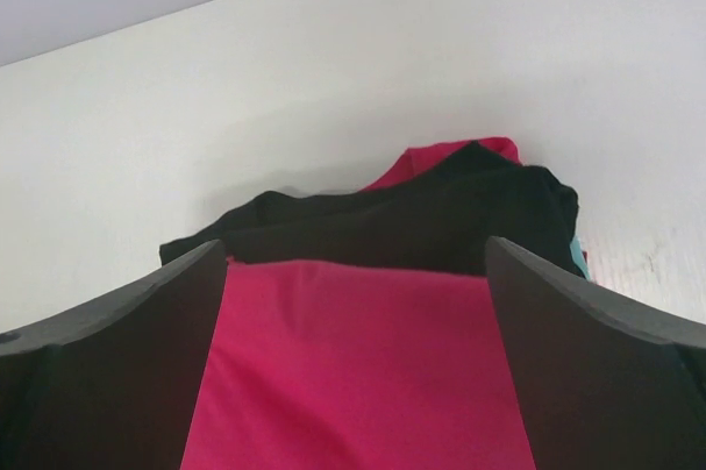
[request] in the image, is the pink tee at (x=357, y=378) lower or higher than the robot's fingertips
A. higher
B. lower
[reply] B.
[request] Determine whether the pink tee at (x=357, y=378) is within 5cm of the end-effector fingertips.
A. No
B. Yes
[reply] A.
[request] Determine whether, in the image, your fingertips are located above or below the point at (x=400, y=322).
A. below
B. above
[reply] B.
